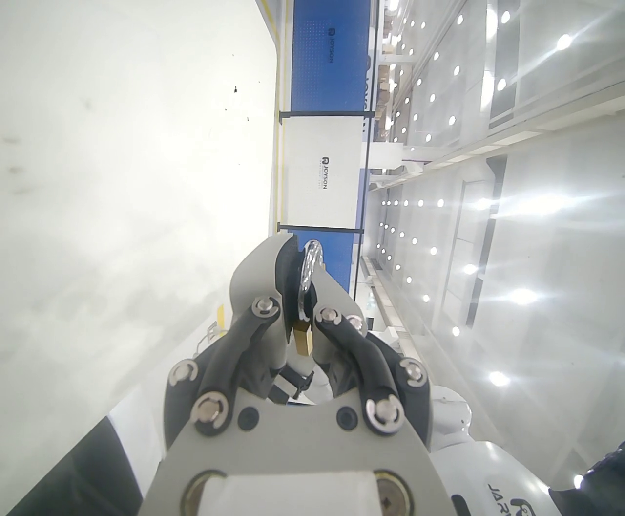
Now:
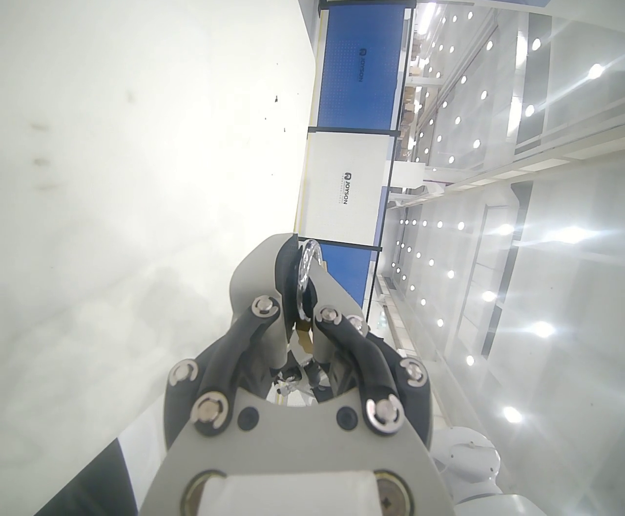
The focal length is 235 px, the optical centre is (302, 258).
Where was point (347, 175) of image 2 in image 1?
[325, 159]
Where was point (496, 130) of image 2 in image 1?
[470, 106]
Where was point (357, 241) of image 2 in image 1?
[339, 225]
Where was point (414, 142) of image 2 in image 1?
[391, 122]
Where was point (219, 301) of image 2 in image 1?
[197, 287]
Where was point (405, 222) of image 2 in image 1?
[387, 203]
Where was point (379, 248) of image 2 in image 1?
[361, 230]
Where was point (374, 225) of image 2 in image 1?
[355, 208]
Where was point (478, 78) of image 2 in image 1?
[451, 54]
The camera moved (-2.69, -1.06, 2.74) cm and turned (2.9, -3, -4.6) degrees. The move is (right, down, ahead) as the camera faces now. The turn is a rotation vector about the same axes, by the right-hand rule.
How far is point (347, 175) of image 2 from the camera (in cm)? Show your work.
Match in image 1: (325, 159)
Lens distortion: small
With the camera's turn undone = (325, 159) rotated by (-2.9, 3, 4.6) degrees = (344, 175)
Shift in x = 344 − 347 = -3 px, too small to triangulate
Depth ≈ 285.8 cm
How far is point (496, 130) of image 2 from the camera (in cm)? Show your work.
Match in image 1: (470, 106)
Lens distortion: too large to triangulate
Depth ≈ 459.5 cm
